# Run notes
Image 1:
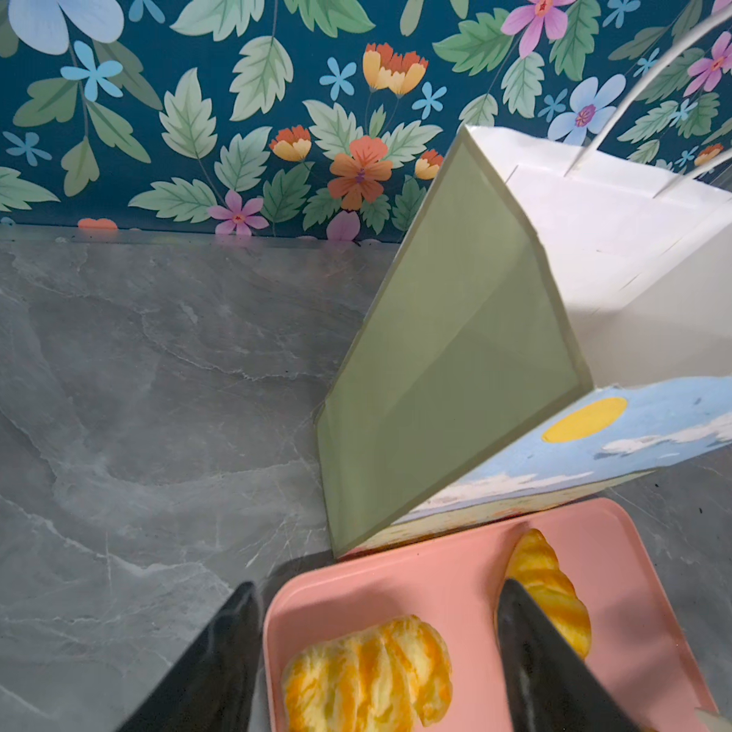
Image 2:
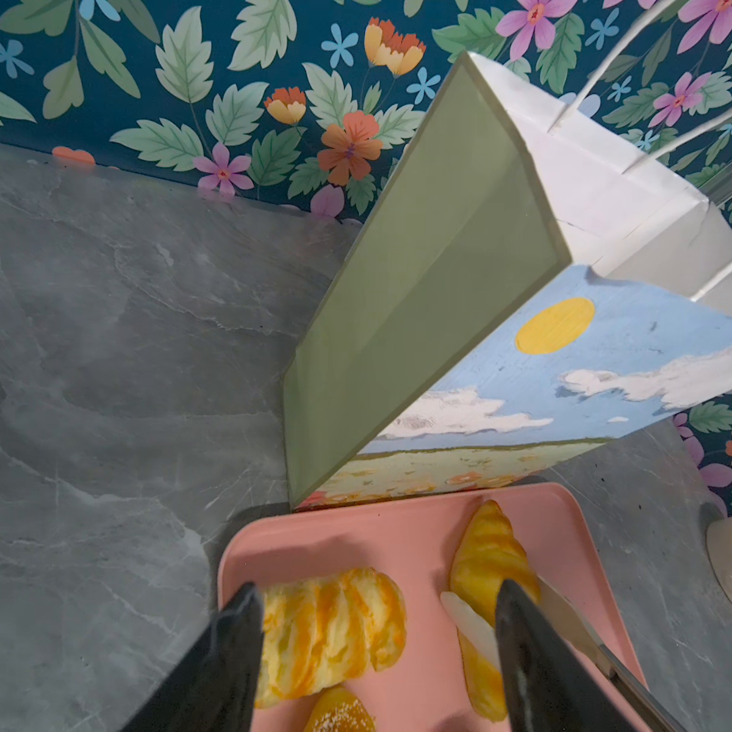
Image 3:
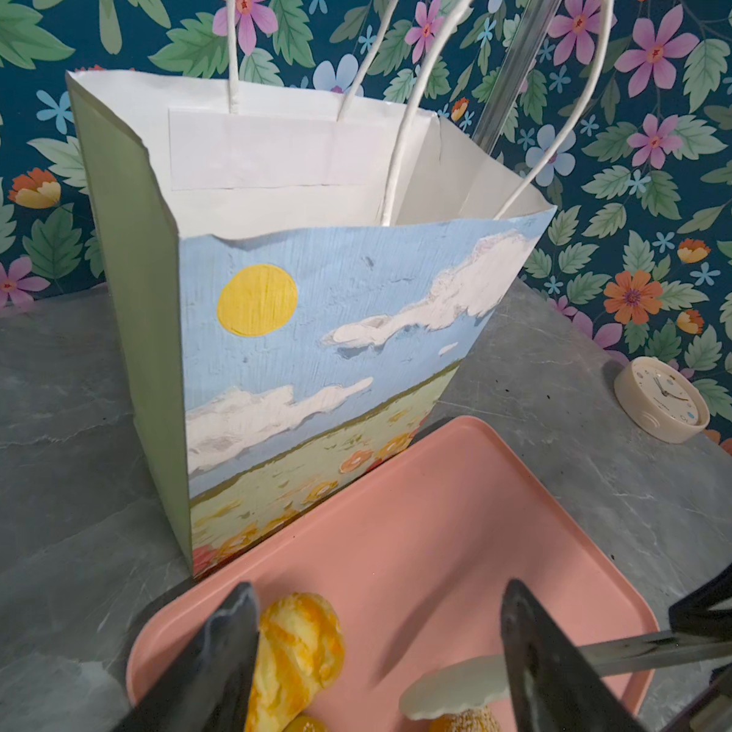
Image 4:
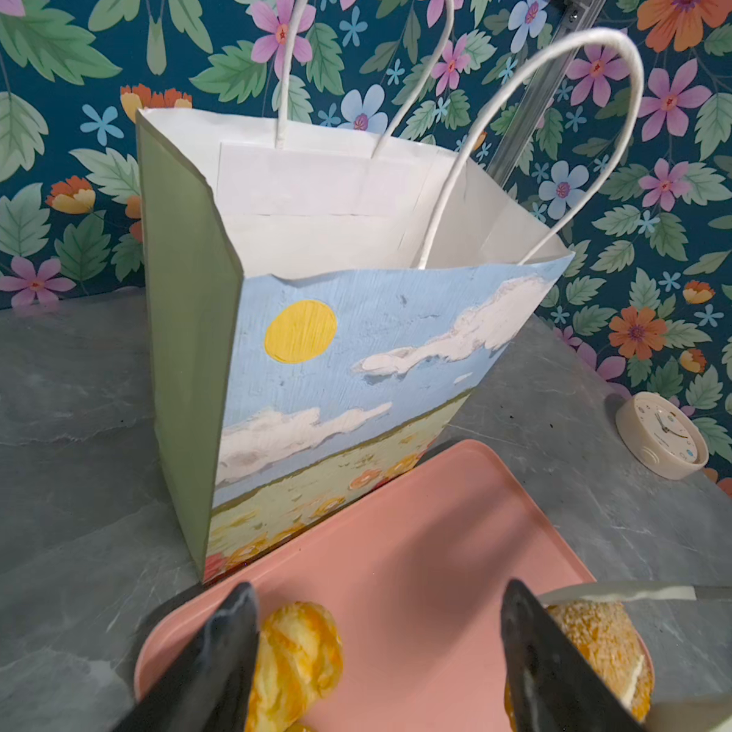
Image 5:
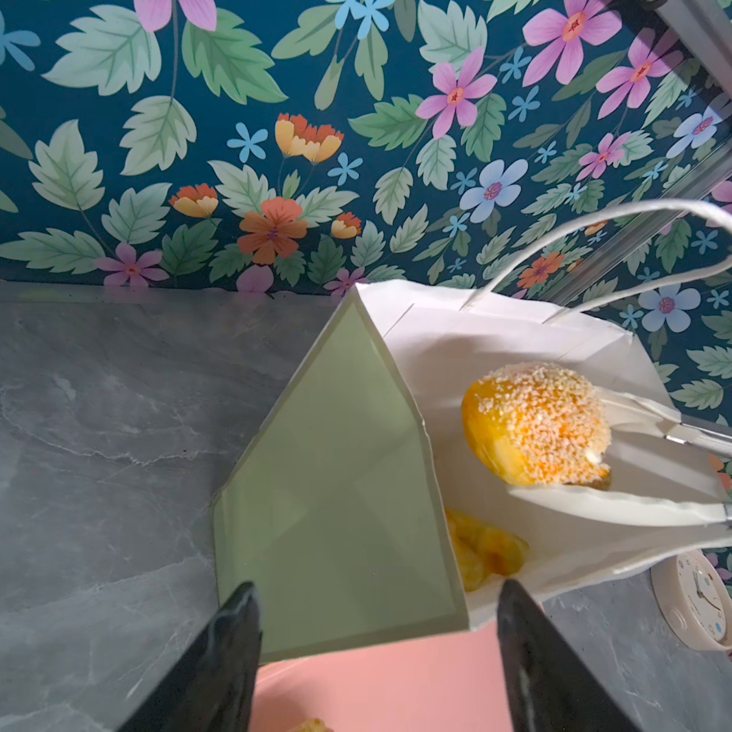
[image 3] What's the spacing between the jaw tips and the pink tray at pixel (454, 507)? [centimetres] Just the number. 32.5
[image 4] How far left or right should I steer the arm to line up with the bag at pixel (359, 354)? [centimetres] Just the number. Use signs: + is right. -0.9
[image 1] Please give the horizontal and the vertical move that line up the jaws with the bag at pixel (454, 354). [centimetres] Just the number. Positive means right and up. [+3.1, +1.8]
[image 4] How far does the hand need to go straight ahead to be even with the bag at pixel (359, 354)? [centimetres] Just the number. 11.1
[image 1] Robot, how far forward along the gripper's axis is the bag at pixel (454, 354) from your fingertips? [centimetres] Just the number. 9.0
